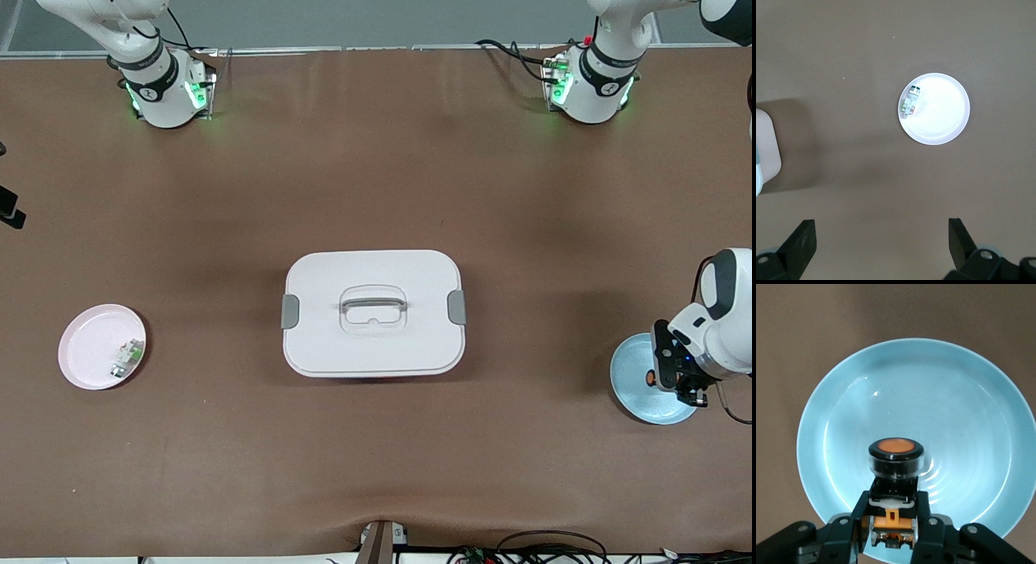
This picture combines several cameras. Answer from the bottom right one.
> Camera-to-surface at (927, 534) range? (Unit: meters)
0.103 metres
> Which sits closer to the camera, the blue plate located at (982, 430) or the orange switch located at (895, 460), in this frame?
the orange switch
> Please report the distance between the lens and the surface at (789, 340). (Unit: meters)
0.185 metres
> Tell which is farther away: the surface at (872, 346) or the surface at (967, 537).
the surface at (872, 346)
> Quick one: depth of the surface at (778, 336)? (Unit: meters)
0.186 metres
